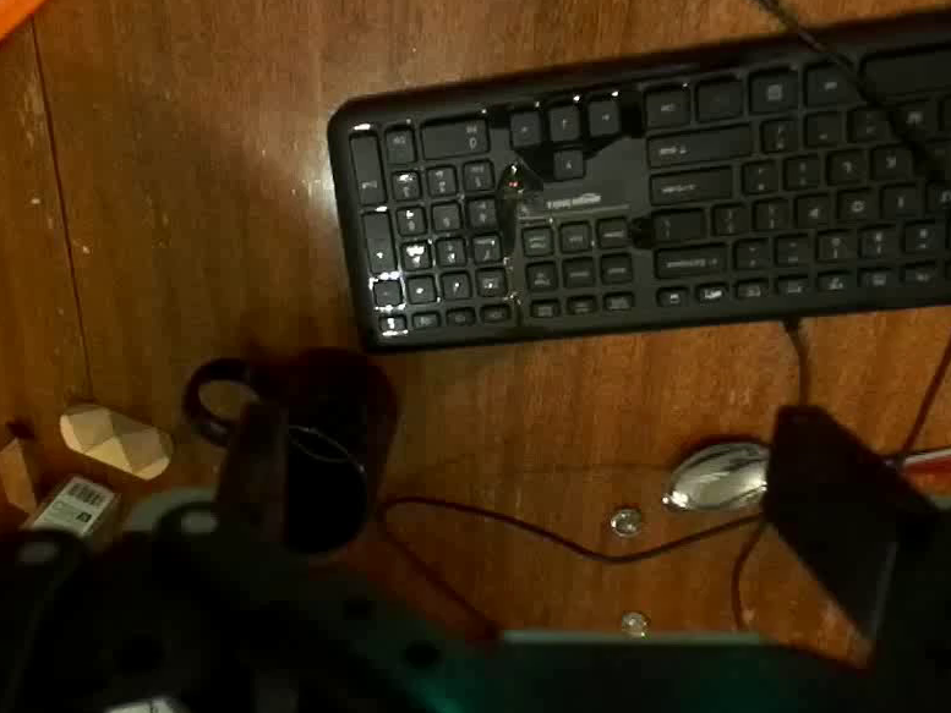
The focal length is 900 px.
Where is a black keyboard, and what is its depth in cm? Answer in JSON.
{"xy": [682, 187], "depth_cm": 44.0}
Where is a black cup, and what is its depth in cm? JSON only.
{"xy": [306, 442], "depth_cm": 46.7}
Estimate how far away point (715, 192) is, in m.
0.44
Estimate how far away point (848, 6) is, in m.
0.41
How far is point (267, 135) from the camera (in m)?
0.49
